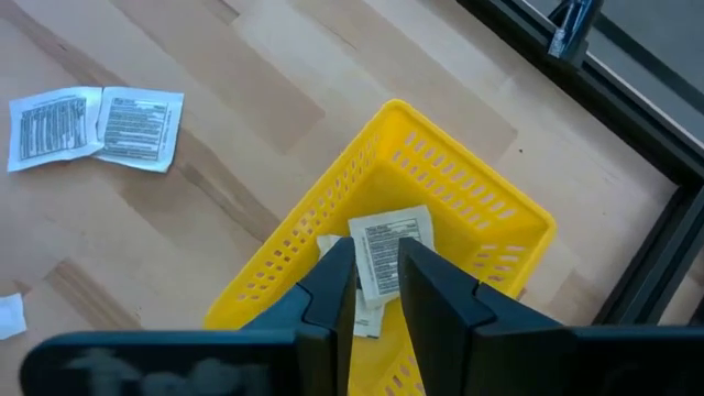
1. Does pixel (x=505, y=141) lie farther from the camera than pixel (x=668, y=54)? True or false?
False
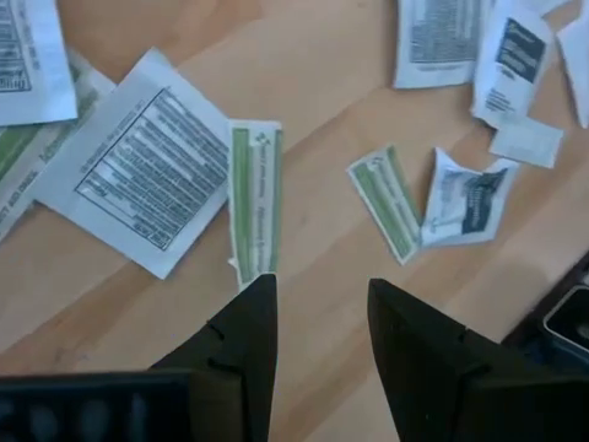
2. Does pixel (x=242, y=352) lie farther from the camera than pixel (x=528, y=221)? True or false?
False
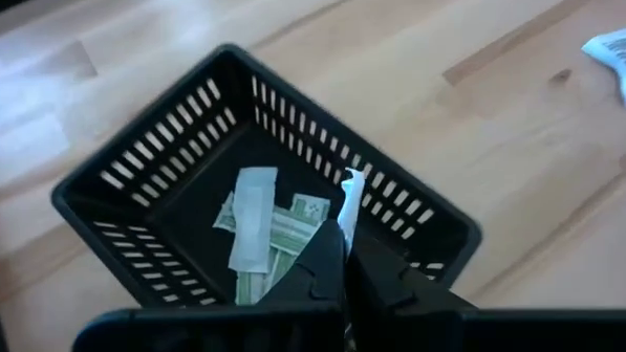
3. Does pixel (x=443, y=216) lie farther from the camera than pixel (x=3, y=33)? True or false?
False
